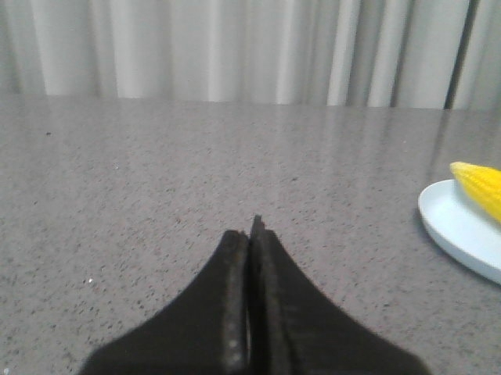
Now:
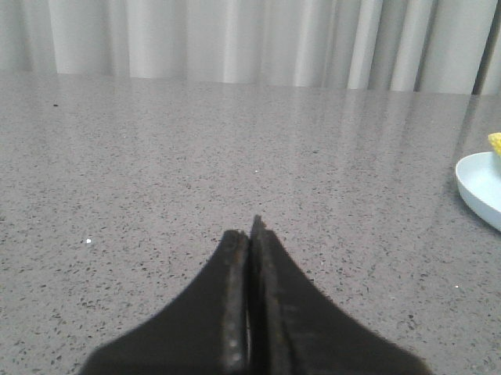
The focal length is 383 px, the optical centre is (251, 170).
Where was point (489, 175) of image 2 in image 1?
[451, 201]
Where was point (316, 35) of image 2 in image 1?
[297, 56]
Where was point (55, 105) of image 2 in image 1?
[48, 133]
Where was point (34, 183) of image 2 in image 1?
[35, 222]
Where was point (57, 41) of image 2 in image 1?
[46, 64]
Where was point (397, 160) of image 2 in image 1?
[369, 186]
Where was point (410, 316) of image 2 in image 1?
hidden
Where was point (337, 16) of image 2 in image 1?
[316, 38]
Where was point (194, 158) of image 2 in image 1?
[183, 189]
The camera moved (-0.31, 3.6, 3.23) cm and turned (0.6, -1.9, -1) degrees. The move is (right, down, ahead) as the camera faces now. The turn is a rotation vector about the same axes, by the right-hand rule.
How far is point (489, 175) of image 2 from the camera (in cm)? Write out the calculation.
Match in image 1: (451, 201)
Lens distortion: small
With the camera's turn undone = (451, 201) rotated by (-0.6, 1.9, 1) degrees = (467, 209)
Parallax in y = 209 - 175 = 34 px
Pixels from centre = 209 - 170 = 39 px
Depth = (focal length * move down - pixels from centre * move ahead) / parallax = (383 * 3.6 - 39 * 3.23) / 34 = (1378.8 - 125.97) / 34 = 1252.83 / 34 = 36.8 cm
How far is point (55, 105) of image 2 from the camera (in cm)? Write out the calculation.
Match in image 1: (48, 133)
Lens distortion: small
With the camera's turn undone = (48, 133) rotated by (-0.6, 1.9, 1) degrees = (65, 134)
Parallax in y = 134 - 105 = 29 px
Pixels from centre = 134 - 170 = -36 px
Depth = (focal length * move down - pixels from centre * move ahead) / parallax = (383 * 3.6 - (-36) * 3.23) / 29 = (1378.8 - (-116.28)) / 29 = 1495.08 / 29 = 51.6 cm
